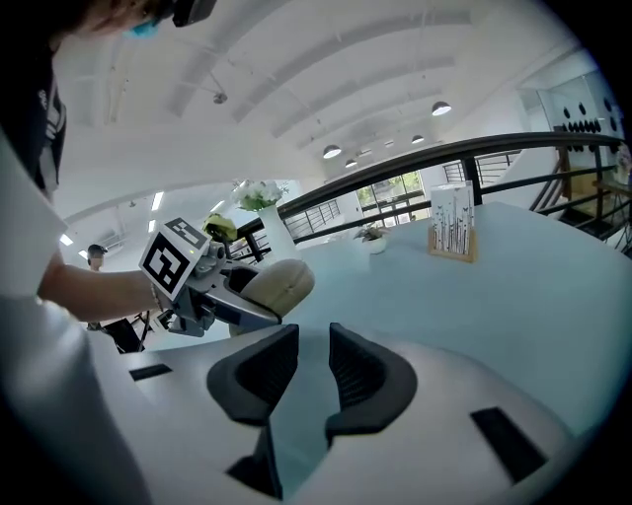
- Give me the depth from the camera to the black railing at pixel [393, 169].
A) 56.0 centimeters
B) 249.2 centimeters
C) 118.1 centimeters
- A
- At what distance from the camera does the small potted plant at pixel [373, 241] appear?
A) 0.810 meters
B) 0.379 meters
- B
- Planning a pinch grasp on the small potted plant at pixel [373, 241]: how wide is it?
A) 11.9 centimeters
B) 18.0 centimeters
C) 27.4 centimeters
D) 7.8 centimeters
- D
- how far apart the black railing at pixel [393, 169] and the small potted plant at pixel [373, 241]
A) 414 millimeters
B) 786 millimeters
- A
